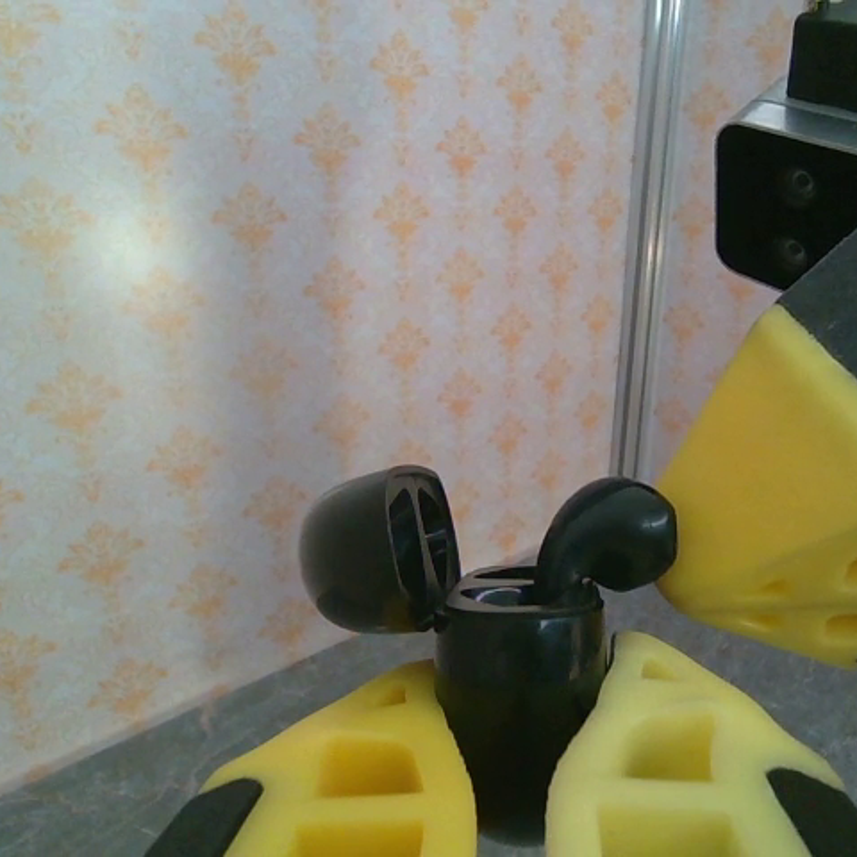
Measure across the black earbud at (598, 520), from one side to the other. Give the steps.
Actual size ≈ 1.4 cm
Opposite edges: (592, 482), (610, 587)
Size in the image = √((610 - 592)² + (587 - 482)²) = 107 px
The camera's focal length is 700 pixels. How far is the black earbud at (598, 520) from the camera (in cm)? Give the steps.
Distance = focal length × actual size / size in the image = 700 × 1.4 / 107 = 9.2 cm
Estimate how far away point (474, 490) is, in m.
0.799
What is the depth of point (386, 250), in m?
0.642
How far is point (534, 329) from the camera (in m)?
0.799
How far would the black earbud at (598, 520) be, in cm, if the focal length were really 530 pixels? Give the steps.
Distance = focal length × actual size / size in the image = 530 × 1.4 / 107 = 6.9 cm
